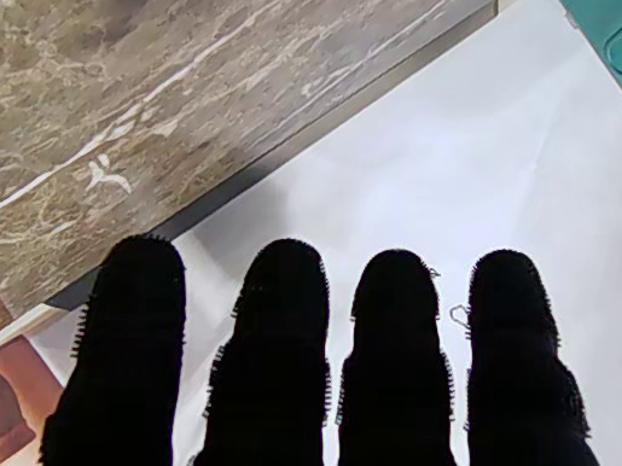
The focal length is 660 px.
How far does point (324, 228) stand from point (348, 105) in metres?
0.119

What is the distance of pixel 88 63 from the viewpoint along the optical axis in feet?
0.781

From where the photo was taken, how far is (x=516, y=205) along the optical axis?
1.991ft

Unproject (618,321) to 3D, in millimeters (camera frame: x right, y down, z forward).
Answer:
(283, 82, 579)

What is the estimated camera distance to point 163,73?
0.277 m

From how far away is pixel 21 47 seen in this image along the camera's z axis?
20.7 centimetres

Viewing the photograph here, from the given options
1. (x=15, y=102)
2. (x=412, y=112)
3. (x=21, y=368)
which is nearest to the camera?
(x=15, y=102)

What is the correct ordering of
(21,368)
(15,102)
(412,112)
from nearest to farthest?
(15,102) < (21,368) < (412,112)

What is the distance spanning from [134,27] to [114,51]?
0.043 ft

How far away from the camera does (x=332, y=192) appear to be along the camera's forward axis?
1.987 feet

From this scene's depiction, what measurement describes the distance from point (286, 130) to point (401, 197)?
0.554ft

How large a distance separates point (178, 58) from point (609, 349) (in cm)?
47.4

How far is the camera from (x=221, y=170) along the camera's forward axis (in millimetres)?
462

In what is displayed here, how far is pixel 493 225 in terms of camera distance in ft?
1.977

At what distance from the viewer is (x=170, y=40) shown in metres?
0.259

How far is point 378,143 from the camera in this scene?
0.619 meters

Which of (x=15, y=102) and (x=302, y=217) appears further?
(x=302, y=217)

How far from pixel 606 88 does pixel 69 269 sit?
0.519 metres

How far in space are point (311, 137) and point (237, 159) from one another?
0.309 feet

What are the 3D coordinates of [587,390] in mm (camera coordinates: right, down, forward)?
(246, 140, 565)

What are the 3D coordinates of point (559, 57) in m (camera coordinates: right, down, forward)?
(0.255, -0.180, 0.642)
